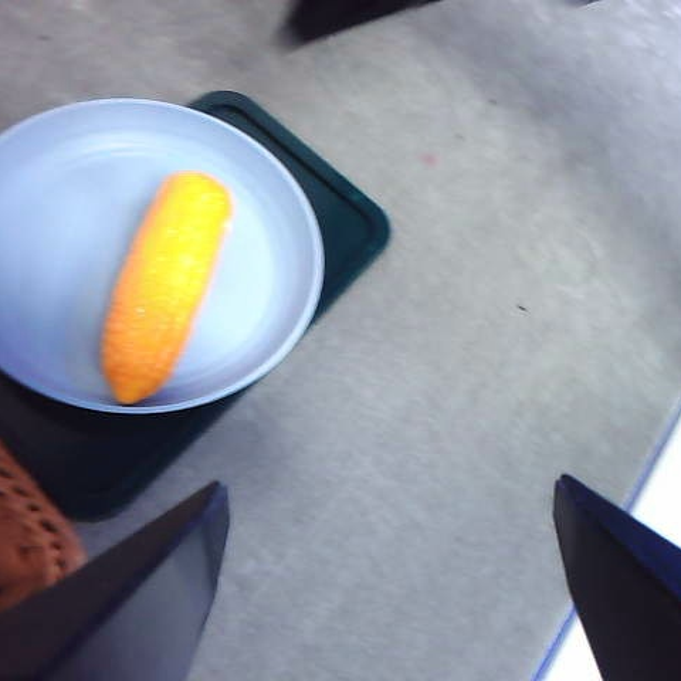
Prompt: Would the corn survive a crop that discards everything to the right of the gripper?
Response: yes

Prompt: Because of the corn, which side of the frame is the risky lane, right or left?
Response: left

